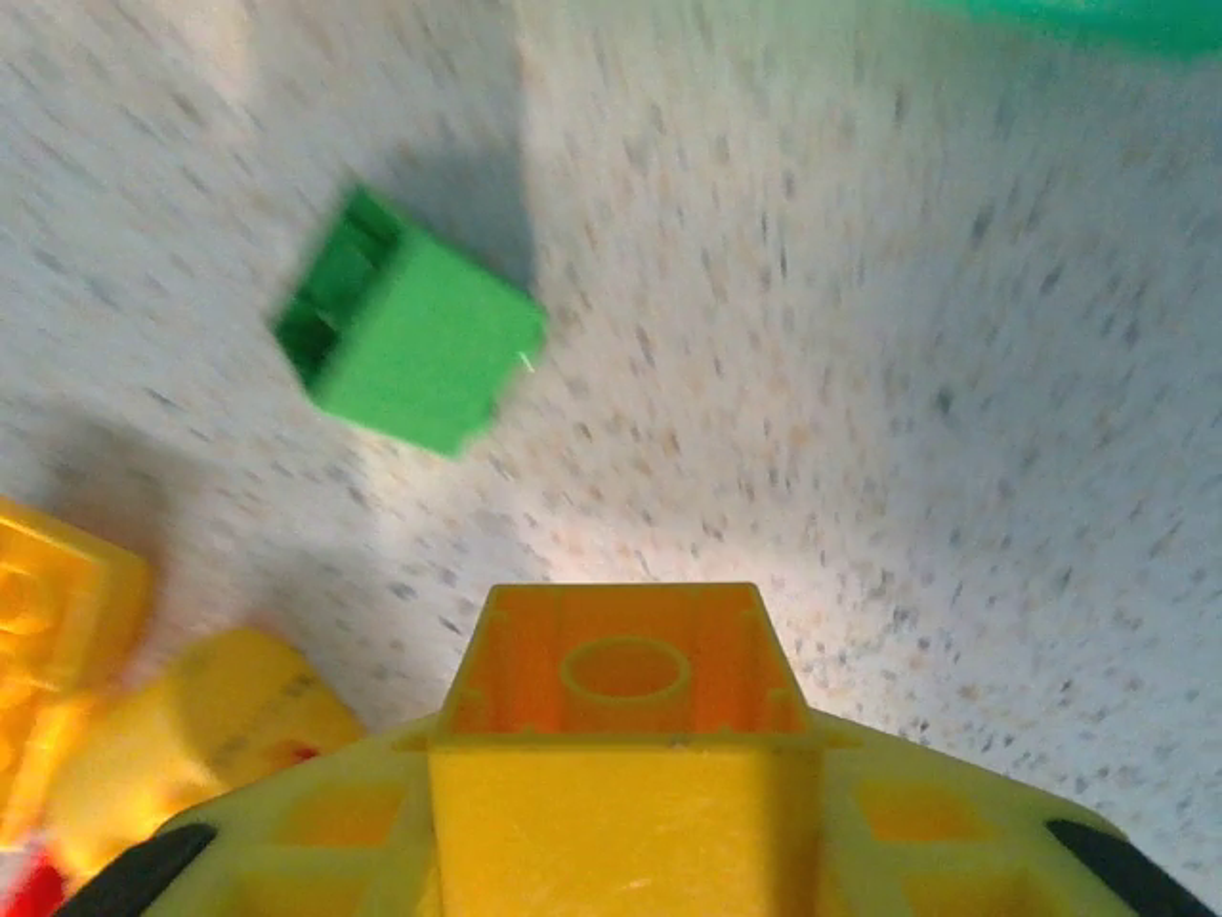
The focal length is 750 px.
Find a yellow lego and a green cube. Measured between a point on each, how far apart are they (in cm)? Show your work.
Yellow lego: pixel (73, 591), depth ≈ 13.2 cm
Green cube: pixel (401, 335), depth ≈ 11.4 cm
Gap across the image ≈ 7.7 cm
Depth gap = 13.2 - 11.4 = 1.8 cm
Straight-line distance = √(gap across the image² + depth gap²) = √(7.7² + 1.8²) = 7.9 cm
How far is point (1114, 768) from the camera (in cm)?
14.8
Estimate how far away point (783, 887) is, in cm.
5.6
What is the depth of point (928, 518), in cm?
14.2
